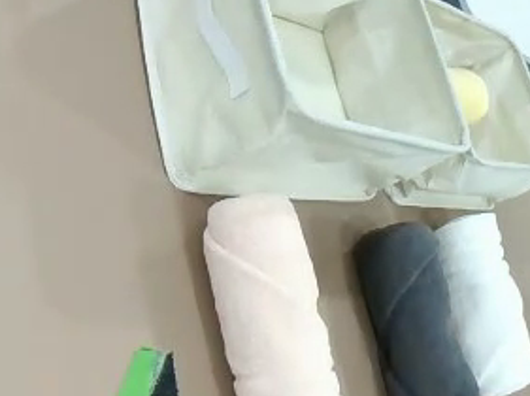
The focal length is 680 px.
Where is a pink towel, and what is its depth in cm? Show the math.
Pixel: (257, 257)
Edge pixels: (227, 350), (324, 328)
Size in the image = sqrt((324 - 227)**2 + (350 - 328)**2) = 99 px
Actual size ~ 7.4 cm
Depth = focal length * actual size / size in the image = 680 * 7.4 / 99 = 50.8 cm
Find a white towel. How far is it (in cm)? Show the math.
Pixel: (487, 302)
Edge pixels: (465, 217), (507, 393)
Size in the image = sqrt((507 - 465)**2 + (393 - 217)**2) = 181 px
Actual size ~ 20.7 cm
Depth = focal length * actual size / size in the image = 680 * 20.7 / 181 = 77.8 cm
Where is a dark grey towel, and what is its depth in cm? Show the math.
Pixel: (429, 379)
Edge pixels: (380, 346), (450, 327)
Size in the image = sqrt((450 - 380)**2 + (346 - 327)**2) = 73 px
Actual size ~ 6.9 cm
Depth = focal length * actual size / size in the image = 680 * 6.9 / 73 = 64.3 cm
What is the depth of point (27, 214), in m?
0.412
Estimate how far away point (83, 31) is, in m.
0.507
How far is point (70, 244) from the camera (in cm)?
43.1
